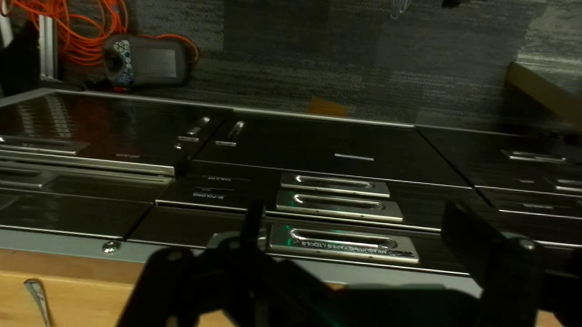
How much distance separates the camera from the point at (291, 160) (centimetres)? approx. 71.9cm
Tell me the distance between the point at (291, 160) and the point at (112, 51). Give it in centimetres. approx. 79.6cm
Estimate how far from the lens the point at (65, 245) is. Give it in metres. approx. 0.418m
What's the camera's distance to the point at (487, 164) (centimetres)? approx. 78.8cm
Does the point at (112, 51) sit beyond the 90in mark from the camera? nope
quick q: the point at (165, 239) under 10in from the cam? nope
